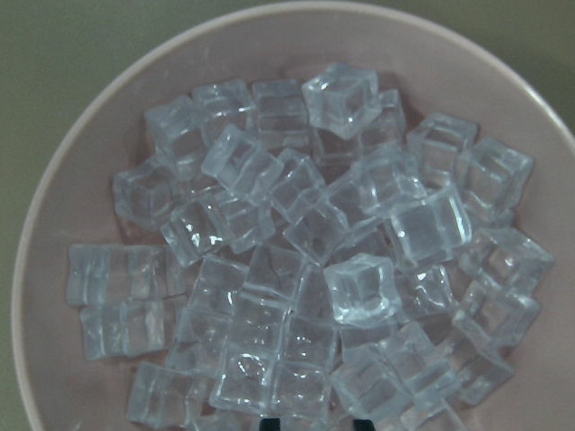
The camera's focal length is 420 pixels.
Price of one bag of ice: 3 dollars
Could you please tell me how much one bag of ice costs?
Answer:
One bag of ice costs 3 dollars.
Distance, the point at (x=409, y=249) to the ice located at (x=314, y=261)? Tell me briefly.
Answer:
Somewhere around 0.042 meters.
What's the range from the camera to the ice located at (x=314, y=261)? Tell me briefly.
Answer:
0.189 meters or so.
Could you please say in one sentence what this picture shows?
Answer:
The picture shows many clear, ice-like cubes in a round, pale pinkish bowl, seen from above.
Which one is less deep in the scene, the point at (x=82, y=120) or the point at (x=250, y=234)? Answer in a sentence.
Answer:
The closer one is the point at (x=82, y=120).
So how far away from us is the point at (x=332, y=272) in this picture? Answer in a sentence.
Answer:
I'd estimate 0.187 meters.
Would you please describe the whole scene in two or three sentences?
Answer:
A round, pale pinkish bowl holds a pile of transparent cubes that look like ice, some of them stacked on others. The bowl rests on a plain, greenish-grey surface. Two small dark tips, probably part of the gripper, can be seen at the bottom edge of the photo.
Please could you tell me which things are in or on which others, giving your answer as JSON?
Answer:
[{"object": "clear cubes", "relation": "in", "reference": "pale pinkish bowl"}, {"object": "pale pinkish bowl", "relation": "on", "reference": "greenish-grey surface"}]
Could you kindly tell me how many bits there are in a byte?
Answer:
Eight bits
